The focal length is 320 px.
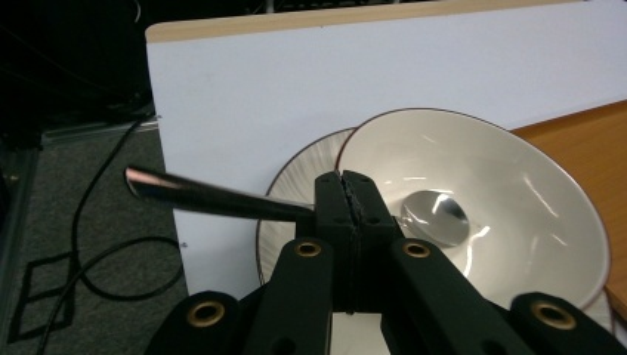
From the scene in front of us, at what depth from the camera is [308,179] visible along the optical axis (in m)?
0.200

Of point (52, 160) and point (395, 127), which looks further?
point (52, 160)

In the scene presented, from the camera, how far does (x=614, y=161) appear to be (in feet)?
0.906

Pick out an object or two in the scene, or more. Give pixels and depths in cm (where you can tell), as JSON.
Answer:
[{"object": "scoop", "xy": [435, 218]}, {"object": "bowl", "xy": [519, 184], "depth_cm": 16.6}]

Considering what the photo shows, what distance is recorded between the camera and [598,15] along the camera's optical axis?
1.688 ft

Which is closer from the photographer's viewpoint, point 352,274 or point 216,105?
point 352,274

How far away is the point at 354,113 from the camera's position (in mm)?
293

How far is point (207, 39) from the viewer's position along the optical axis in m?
0.354

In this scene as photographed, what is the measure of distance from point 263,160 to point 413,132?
116 mm

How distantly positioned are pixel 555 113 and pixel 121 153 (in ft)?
4.012

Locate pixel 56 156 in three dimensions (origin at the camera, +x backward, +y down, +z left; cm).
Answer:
(-109.8, -7.5, 88.6)

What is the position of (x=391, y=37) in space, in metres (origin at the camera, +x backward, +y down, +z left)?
(-0.398, -0.174, -0.096)

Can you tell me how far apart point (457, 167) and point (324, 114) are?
136 mm

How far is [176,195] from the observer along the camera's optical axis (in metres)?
0.062

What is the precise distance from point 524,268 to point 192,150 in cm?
22.6

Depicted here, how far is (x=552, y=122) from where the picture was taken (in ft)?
0.958

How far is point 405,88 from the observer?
1.075 feet

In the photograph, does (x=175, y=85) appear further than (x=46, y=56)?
No
